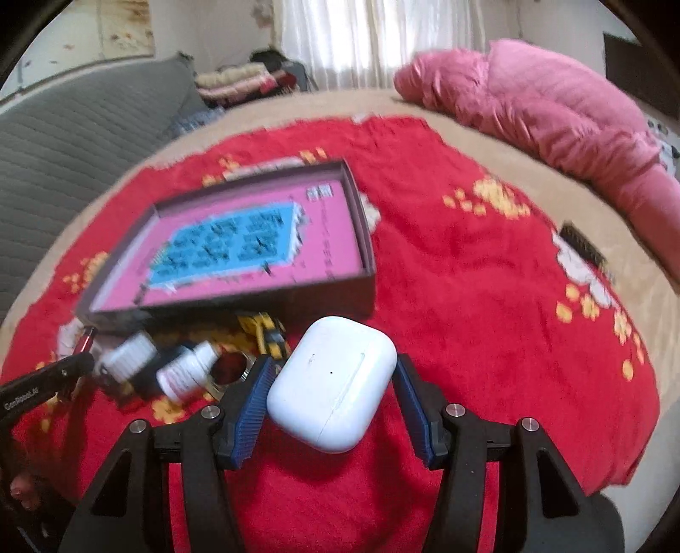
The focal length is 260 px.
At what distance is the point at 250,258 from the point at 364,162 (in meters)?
0.25

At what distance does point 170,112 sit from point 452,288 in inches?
62.97

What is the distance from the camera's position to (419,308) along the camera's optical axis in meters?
0.18

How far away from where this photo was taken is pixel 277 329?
14.5 cm

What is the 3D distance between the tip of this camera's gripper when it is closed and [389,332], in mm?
55

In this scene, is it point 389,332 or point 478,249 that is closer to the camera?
point 389,332

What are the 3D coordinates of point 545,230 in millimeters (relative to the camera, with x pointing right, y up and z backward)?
(242, 71, -224)

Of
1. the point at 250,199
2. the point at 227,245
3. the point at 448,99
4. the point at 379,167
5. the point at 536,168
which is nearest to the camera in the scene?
the point at 227,245

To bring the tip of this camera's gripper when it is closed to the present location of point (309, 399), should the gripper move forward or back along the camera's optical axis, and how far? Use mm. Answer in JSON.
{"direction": "back", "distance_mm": 37}

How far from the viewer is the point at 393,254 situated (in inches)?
8.71

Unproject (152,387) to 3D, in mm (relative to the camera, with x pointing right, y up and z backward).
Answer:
(-134, -70, -149)

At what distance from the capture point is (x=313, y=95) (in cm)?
117.9

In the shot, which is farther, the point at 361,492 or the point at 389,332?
the point at 389,332

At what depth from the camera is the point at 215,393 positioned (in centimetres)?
12.9

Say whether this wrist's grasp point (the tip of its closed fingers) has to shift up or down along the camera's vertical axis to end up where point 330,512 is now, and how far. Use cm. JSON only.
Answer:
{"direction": "down", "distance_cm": 7.5}

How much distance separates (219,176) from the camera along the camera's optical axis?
1.297ft

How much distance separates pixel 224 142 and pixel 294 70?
214.5 centimetres

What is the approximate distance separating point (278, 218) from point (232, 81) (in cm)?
181.8

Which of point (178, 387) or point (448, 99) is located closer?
point (178, 387)

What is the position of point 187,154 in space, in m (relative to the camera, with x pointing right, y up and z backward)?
(-0.413, 0.384, -0.574)

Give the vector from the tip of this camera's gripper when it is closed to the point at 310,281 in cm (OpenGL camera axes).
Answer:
(-1.6, 4.3, -2.8)

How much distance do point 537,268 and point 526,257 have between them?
0.02 m

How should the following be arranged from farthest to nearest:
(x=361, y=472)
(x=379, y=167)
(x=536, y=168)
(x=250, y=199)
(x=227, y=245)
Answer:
1. (x=536, y=168)
2. (x=379, y=167)
3. (x=250, y=199)
4. (x=227, y=245)
5. (x=361, y=472)

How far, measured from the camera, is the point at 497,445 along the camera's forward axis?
2.38 inches

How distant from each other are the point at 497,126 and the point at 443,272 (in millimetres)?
600

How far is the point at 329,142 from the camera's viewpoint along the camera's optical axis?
461 mm

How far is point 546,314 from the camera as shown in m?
0.16
